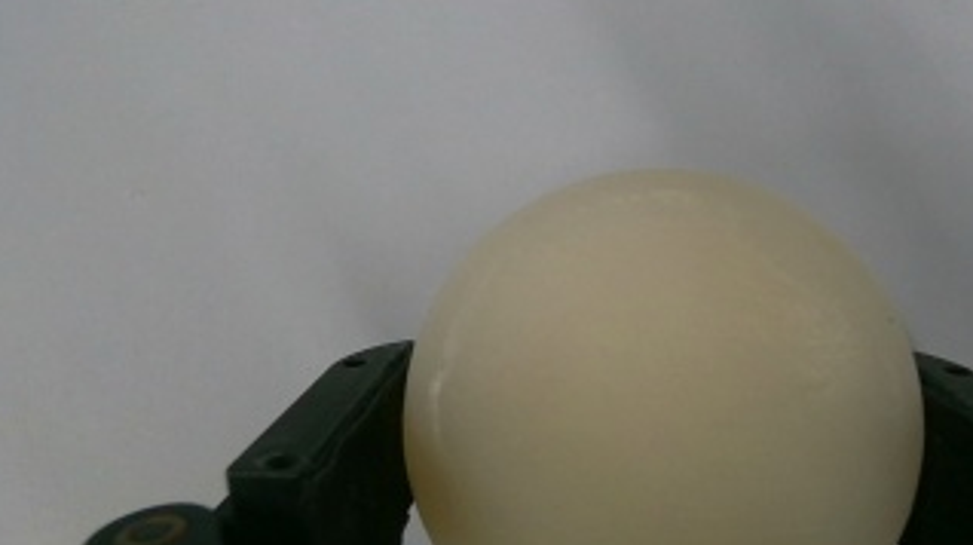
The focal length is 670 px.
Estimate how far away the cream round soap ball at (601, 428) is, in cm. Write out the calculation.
Actual size ≈ 6.2 cm
Opposite edges: (405, 428), (919, 428)
Apparent size = 919 − 405 = 514 px
Distance = focal length × actual size ÷ apparent size = 670 × 6.2 ÷ 514 = 8.1 cm
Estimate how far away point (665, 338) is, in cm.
7.5
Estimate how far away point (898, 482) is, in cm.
7.9
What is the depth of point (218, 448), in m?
0.114
